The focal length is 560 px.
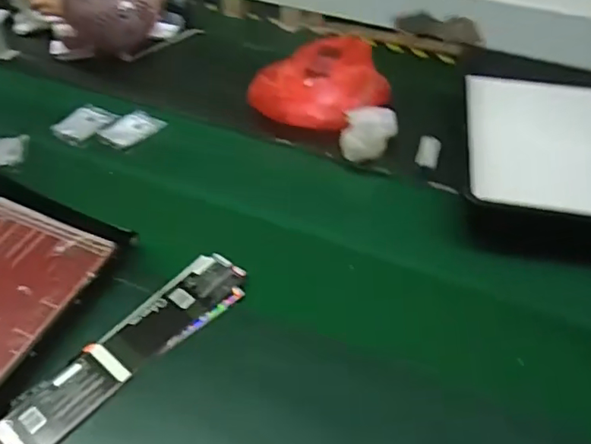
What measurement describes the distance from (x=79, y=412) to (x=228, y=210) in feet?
1.472

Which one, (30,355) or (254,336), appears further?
(254,336)

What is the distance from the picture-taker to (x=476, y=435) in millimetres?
896

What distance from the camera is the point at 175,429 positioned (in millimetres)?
952

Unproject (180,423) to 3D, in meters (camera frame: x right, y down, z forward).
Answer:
(-0.197, 0.346, 0.957)

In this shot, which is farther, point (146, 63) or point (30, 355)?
point (146, 63)

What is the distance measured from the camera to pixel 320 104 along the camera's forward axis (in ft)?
3.770

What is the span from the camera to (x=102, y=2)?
3.911ft

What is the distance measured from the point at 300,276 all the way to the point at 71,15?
2.540 ft

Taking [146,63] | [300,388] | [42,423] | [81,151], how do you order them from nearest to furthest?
1. [42,423]
2. [300,388]
3. [81,151]
4. [146,63]

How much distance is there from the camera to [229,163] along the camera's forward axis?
43.98 inches

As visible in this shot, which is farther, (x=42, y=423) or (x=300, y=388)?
(x=300, y=388)

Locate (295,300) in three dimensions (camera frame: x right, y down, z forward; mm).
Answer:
(-1, 147, 1042)

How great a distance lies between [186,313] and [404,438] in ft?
1.406

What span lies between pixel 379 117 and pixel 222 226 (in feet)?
1.189

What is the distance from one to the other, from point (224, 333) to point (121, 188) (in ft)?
1.100

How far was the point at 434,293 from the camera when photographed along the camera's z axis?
3.231 feet

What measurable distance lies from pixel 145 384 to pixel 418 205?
22.64 inches

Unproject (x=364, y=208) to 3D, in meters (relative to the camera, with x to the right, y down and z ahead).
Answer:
(0.130, -0.025, 1.051)

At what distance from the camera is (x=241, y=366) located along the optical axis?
1.006 meters

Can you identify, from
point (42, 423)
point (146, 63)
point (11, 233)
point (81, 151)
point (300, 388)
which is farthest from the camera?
point (146, 63)

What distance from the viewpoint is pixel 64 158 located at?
1099 mm

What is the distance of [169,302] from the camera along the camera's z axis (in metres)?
0.863
